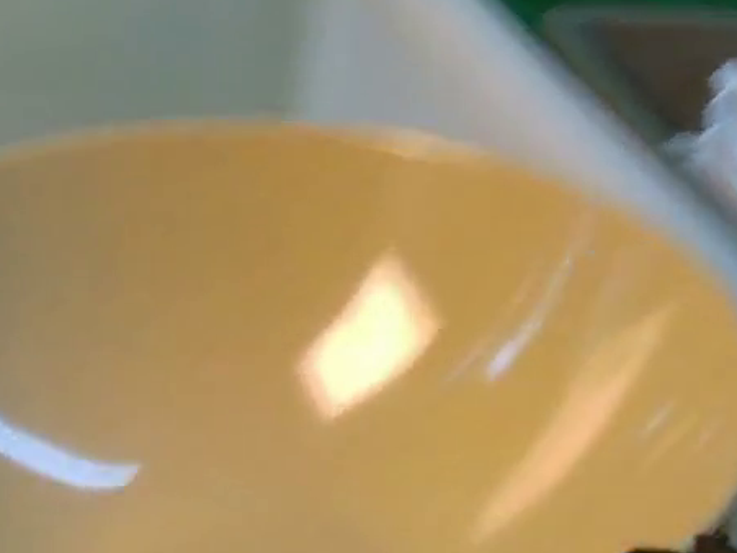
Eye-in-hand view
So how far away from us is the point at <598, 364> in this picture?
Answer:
34.4 cm
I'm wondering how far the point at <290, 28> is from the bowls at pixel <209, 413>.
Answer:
27.7 cm
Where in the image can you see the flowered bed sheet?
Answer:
No flowered bed sheet in view
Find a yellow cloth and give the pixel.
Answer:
Not visible
